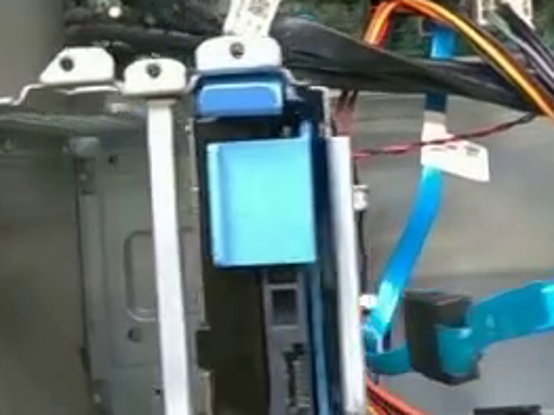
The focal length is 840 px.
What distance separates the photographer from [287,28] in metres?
0.245

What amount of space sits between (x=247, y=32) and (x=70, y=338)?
0.441ft

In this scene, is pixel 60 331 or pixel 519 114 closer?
pixel 519 114

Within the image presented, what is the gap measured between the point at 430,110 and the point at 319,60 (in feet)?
0.146

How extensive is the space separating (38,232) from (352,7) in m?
0.139

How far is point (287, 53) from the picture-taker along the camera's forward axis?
249 mm

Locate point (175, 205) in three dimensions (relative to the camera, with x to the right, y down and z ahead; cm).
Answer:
(-2.1, -0.1, 18.1)

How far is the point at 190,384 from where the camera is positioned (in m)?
0.184

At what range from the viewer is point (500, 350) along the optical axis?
0.334m

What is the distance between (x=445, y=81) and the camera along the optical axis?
0.257 m

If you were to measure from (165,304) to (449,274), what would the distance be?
177 mm

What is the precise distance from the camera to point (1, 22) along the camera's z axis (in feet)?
0.804

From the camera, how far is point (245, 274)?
0.182 m

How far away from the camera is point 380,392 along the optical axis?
236mm

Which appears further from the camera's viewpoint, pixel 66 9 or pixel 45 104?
pixel 66 9

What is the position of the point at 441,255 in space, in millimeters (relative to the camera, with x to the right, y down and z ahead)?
(66, 19, 333)

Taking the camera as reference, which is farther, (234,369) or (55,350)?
(55,350)
